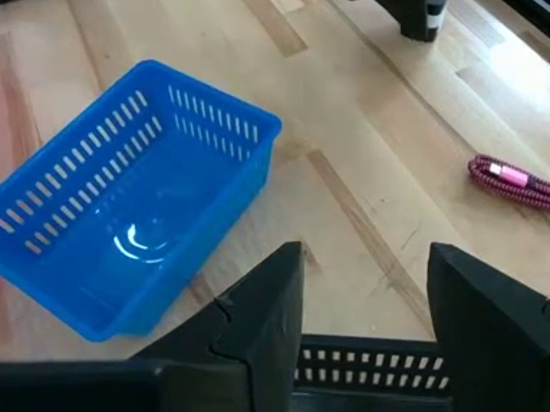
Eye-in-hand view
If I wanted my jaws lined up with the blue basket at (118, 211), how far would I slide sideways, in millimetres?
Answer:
left by 152
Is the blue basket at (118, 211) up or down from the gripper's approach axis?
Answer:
down
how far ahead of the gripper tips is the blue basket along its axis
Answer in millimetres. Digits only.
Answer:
189
